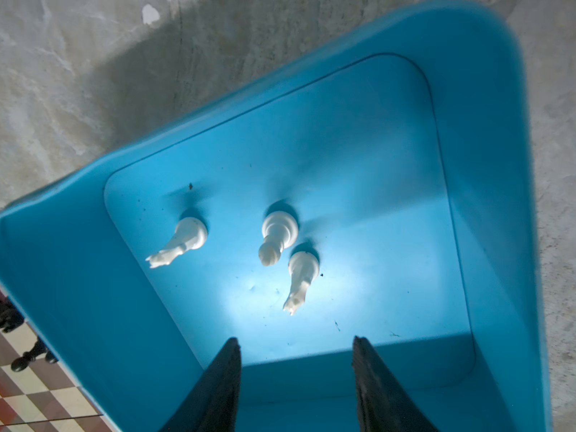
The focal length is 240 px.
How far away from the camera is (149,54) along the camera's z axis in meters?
0.12

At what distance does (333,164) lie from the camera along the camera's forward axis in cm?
11.9

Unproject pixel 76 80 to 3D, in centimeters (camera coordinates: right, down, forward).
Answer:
(-11.1, -6.7, 13.1)

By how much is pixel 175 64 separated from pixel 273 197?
7.7 centimetres

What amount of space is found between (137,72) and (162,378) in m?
0.17

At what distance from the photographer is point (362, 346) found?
8.6 cm

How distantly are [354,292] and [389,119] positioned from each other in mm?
89

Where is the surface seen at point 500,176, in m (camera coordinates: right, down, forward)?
(0.061, -0.011, 0.067)

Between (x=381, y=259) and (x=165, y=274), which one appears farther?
(x=165, y=274)

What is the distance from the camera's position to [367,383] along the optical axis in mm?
74

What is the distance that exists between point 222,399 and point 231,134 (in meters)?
0.10

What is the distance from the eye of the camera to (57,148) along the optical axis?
14.7cm

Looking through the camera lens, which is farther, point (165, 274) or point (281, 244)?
point (165, 274)

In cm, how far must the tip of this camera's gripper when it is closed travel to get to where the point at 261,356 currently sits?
9.2

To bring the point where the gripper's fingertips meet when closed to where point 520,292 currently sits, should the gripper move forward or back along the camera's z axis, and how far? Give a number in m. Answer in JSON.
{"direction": "back", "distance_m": 0.022}

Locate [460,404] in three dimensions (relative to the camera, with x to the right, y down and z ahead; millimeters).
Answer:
(102, 104, 141)

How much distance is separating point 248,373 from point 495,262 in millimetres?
168

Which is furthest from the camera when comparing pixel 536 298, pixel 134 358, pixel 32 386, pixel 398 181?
pixel 32 386

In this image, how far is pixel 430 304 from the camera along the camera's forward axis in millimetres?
135

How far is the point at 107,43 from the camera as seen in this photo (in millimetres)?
121

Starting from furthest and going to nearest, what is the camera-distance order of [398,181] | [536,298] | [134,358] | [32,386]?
[32,386] → [134,358] → [398,181] → [536,298]

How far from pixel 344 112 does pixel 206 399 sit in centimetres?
11.1

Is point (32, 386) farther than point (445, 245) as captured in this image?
Yes

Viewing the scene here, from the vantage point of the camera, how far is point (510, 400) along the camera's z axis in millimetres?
106

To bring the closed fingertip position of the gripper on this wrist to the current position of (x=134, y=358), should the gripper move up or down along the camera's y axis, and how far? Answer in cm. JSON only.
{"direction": "down", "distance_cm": 2.6}

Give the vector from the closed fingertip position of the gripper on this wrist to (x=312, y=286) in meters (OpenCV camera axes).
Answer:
(0.013, -0.010, 0.051)

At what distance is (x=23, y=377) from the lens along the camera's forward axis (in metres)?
0.21
